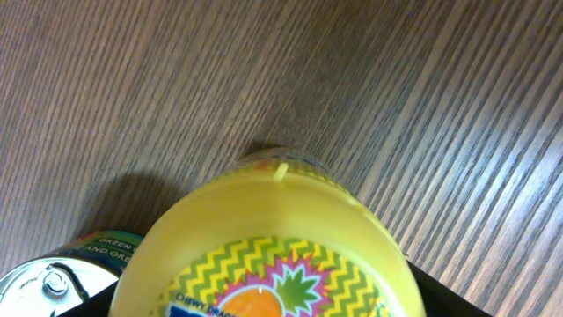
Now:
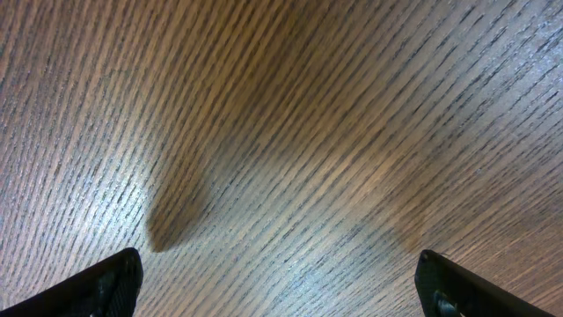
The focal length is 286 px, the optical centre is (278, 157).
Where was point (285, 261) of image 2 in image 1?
out of view
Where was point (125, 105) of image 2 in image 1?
out of view
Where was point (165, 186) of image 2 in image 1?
out of view
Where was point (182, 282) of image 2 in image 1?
out of view
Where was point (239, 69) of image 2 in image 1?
out of view
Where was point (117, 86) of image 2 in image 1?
out of view
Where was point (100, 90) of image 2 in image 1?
out of view
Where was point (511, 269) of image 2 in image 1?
out of view
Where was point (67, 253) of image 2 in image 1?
out of view
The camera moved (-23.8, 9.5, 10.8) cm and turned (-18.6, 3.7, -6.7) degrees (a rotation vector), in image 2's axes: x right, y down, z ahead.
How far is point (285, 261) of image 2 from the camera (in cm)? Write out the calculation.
Same point in image 1: out of view, so can't triangulate
Estimated depth ≈ 10.3 cm
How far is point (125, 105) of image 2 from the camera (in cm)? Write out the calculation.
Same point in image 1: out of view, so can't triangulate
Estimated depth ≈ 8.0 cm
